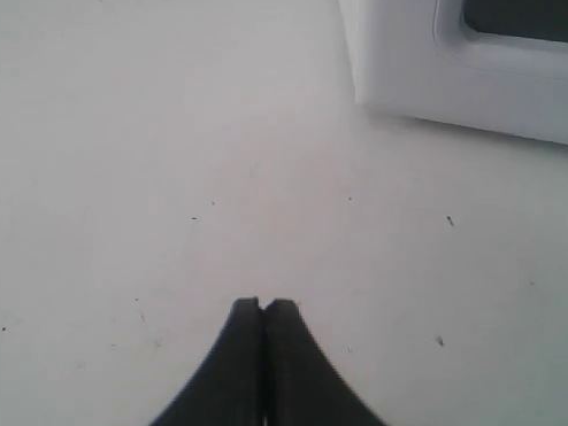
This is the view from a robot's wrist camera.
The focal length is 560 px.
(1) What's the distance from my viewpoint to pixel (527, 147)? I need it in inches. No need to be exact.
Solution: 14 inches
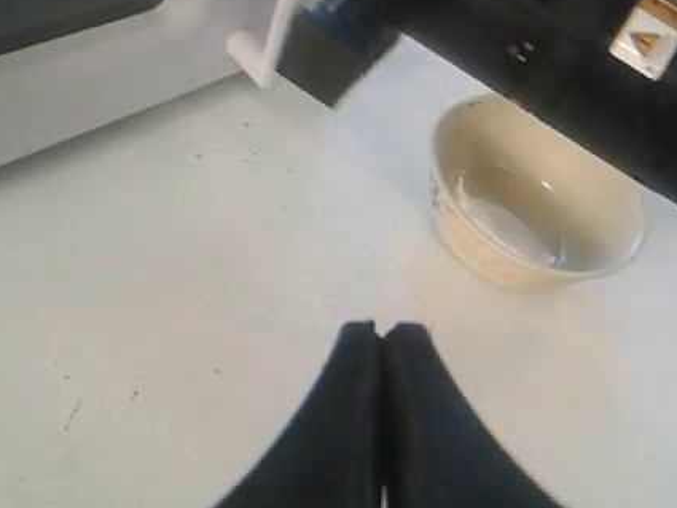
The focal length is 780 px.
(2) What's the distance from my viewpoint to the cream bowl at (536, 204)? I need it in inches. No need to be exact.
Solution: 18 inches
